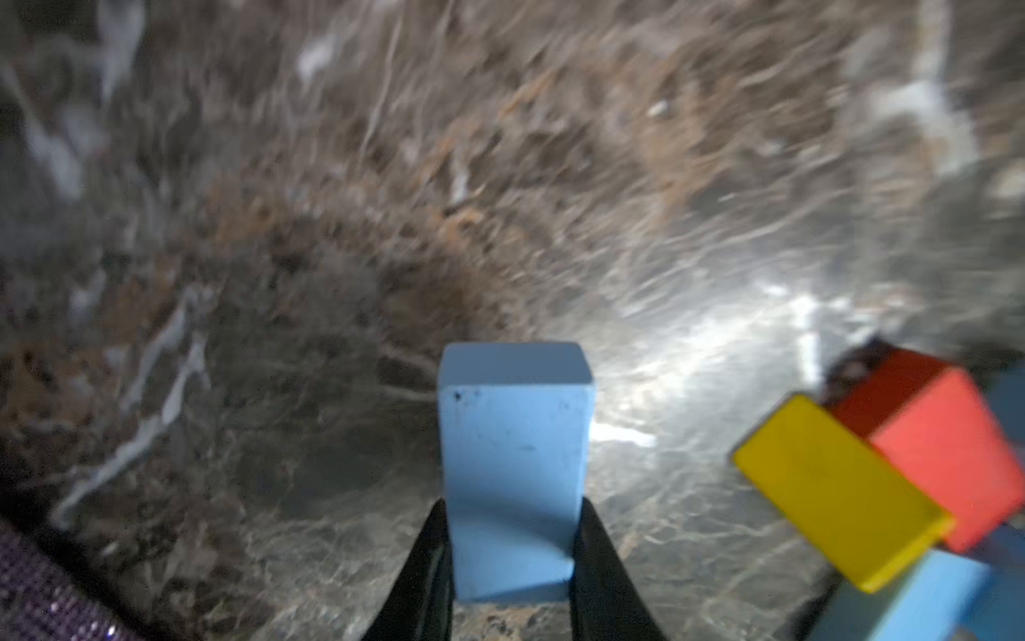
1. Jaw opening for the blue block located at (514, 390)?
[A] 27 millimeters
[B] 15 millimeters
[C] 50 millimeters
[A]
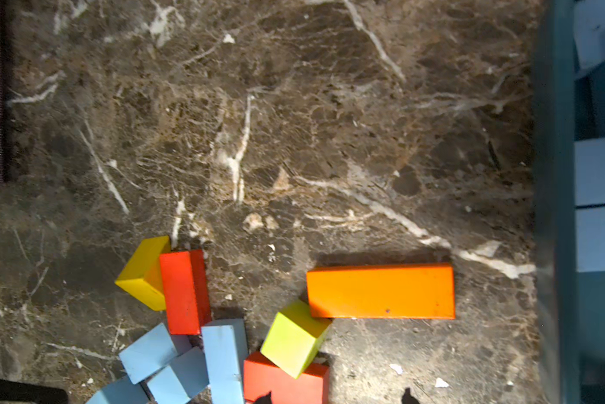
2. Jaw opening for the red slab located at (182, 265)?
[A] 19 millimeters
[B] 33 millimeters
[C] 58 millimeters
[B]
